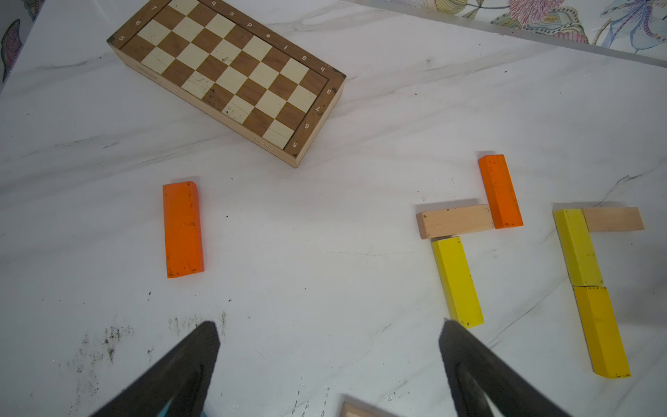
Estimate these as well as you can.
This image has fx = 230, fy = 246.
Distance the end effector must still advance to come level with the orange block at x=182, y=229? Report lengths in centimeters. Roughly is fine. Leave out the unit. 13
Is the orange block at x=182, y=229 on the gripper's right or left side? left
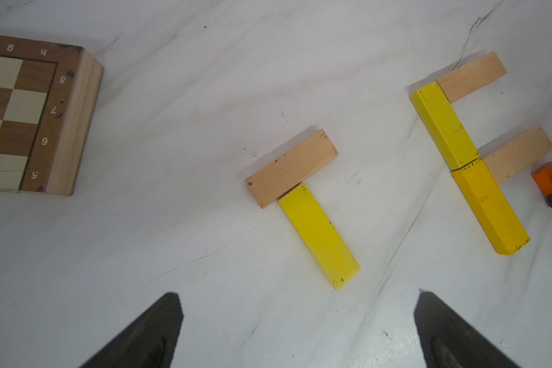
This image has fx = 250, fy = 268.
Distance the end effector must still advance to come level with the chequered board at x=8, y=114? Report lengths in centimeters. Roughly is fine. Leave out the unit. 13
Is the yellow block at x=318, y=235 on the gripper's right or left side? right
